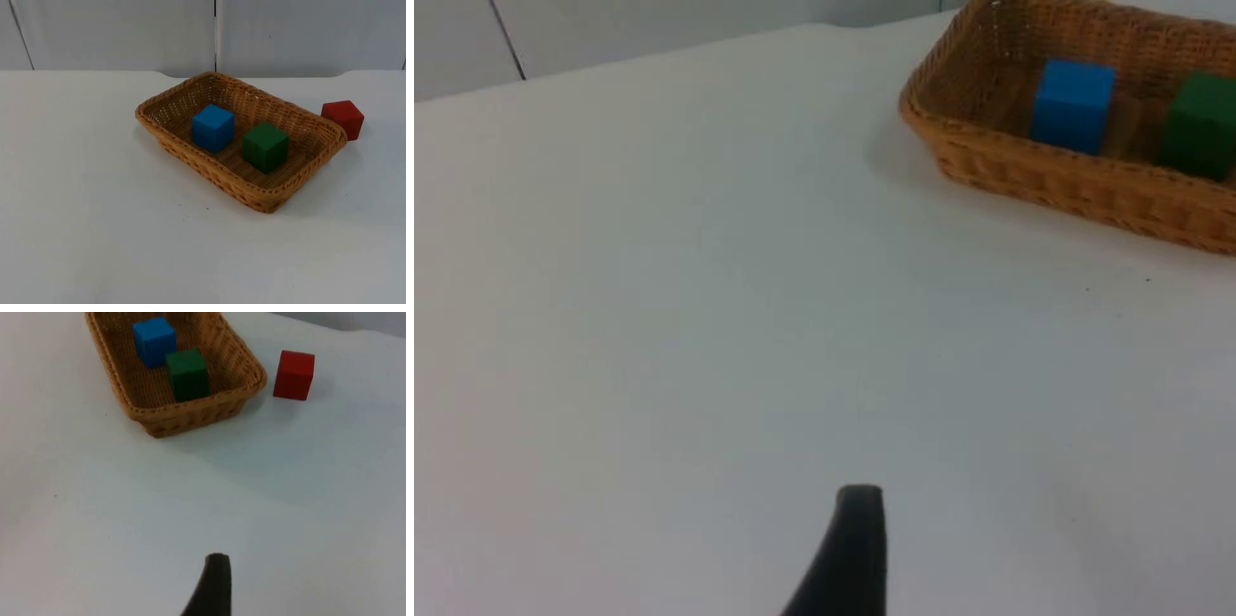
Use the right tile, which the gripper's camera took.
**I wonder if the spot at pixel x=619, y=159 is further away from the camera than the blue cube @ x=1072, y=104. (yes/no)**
yes

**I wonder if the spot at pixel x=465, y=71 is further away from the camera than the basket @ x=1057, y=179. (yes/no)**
yes

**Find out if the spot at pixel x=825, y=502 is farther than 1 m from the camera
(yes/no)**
no

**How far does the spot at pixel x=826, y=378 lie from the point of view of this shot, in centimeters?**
48.2 cm

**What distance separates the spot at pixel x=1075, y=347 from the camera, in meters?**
0.486 m

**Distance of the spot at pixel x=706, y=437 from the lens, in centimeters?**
45.9 cm

